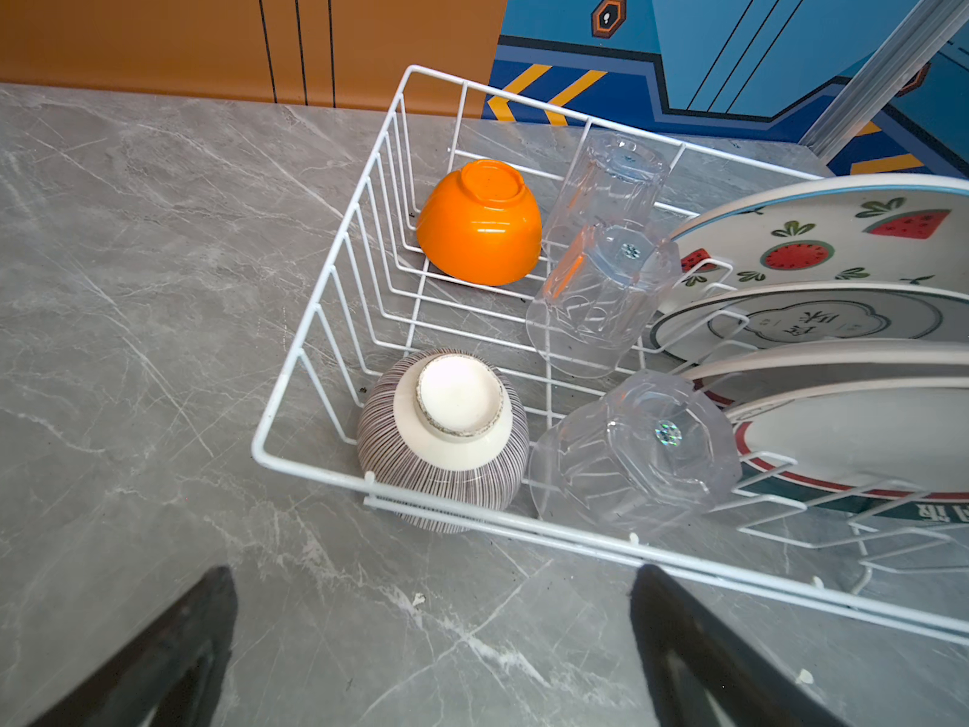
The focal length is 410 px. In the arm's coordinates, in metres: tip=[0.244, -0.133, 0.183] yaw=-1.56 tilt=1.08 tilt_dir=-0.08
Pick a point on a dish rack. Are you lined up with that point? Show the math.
Dish rack: pixel (384, 309)
Spot straight below the gripper: (380, 632)
Gap right in the image ≈ -0.013 m
Gap up in the image ≈ 0.221 m
Image right, in the arm's axes = (cos(yaw), sin(yaw)) = (cos(-1.56), sin(-1.56)) = (0.011, -1.000)
Image up, in the arm's axes = (-sin(yaw), cos(yaw)) = (1.000, 0.011)
Move = gap right * image right + gap up * image up = -0.013 * (0.011, -1.000) + 0.221 * (1.000, 0.011) = (0.221, 0.015) m
Goal = tip + move = (0.244, -0.133) + (0.221, 0.015) = (0.465, -0.118) m
Length of the move = sqrt(0.221^2 + 0.015^2) = 0.222 m
Lined up (within 0.02 m)? 0.222 >= 0.02, so no
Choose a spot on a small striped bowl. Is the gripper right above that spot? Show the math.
Small striped bowl: pixel (441, 440)
Spot straight below the gripper: (380, 632)
Gap right in the image ≈ 0.021 m
Gap up in the image ≈ 0.078 m
Image right, in the arm's axes = (cos(yaw), sin(yaw)) = (cos(-1.56), sin(-1.56)) = (0.011, -1.000)
Image up, in the arm's axes = (-sin(yaw), cos(yaw)) = (1.000, 0.011)
Move = gap right * image right + gap up * image up = 0.021 * (0.011, -1.000) + 0.078 * (1.000, 0.011) = (0.078, -0.020) m
Goal = tip + move = (0.244, -0.133) + (0.078, -0.020) = (0.322, -0.153) m
Length of the move = sqrt(0.078^2 + (-0.020)^2) = 0.081 m
Lined up (within 0.02 m)? 0.081 >= 0.02, so no
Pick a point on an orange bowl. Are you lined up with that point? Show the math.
Orange bowl: pixel (477, 228)
Spot straight below the gripper: (380, 632)
Gap right in the image ≈ 0.055 m
Gap up in the image ≈ 0.254 m
Image right, in the arm's axes = (cos(yaw), sin(yaw)) = (cos(-1.56), sin(-1.56)) = (0.011, -1.000)
Image up, in the arm's axes = (-sin(yaw), cos(yaw)) = (1.000, 0.011)
Move = gap right * image right + gap up * image up = 0.055 * (0.011, -1.000) + 0.254 * (1.000, 0.011) = (0.255, -0.052) m
Goal = tip + move = (0.244, -0.133) + (0.255, -0.052) = (0.499, -0.185) m
Length of the move = sqrt(0.255^2 + (-0.052)^2) = 0.260 m
Lined up (within 0.02 m)? 0.260 >= 0.02, so no
